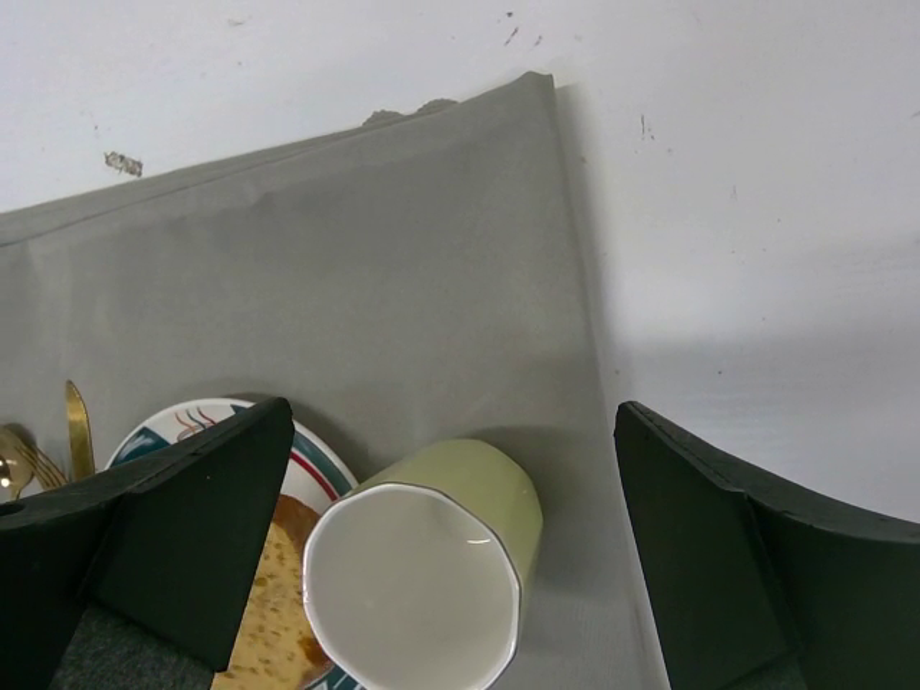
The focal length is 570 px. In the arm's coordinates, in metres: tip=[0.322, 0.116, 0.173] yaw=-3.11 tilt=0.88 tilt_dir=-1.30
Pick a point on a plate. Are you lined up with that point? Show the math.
Plate: pixel (318, 477)
Going straight down, the gripper lands at: (541, 372)
Offset right in the picture ≈ -0.122 m
Offset up in the picture ≈ -0.061 m
Picture right, in the arm's axes = (cos(yaw), sin(yaw)) = (cos(-3.11), sin(-3.11)) = (-1.000, -0.032)
Picture up, in the arm's axes = (-sin(yaw), cos(yaw)) = (0.032, -1.000)
Move = offset right × picture right + offset up × picture up = -0.122 × (-1.000, -0.032) + (-0.061) × (0.032, -1.000) = (0.120, 0.065) m
Goal = tip + move = (0.322, 0.116) + (0.120, 0.065) = (0.442, 0.181) m
Length of the move = √(0.120² + 0.065²) = 0.136 m
Lined up (within 0.02 m)? 0.136 ≥ 0.02, so no
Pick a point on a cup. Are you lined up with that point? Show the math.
Cup: pixel (420, 561)
Going straight down, the gripper lands at: (541, 372)
Offset right in the picture ≈ -0.034 m
Offset up in the picture ≈ -0.070 m
Picture right, in the arm's axes = (cos(yaw), sin(yaw)) = (cos(-3.11), sin(-3.11)) = (-1.000, -0.032)
Picture up, in the arm's axes = (-sin(yaw), cos(yaw)) = (0.032, -1.000)
Move = offset right × picture right + offset up × picture up = -0.034 × (-1.000, -0.032) + (-0.070) × (0.032, -1.000) = (0.032, 0.071) m
Goal = tip + move = (0.322, 0.116) + (0.032, 0.071) = (0.354, 0.187) m
Length of the move = √(0.032² + 0.071²) = 0.078 m
Lined up (within 0.02 m)? 0.078 ≥ 0.02, so no
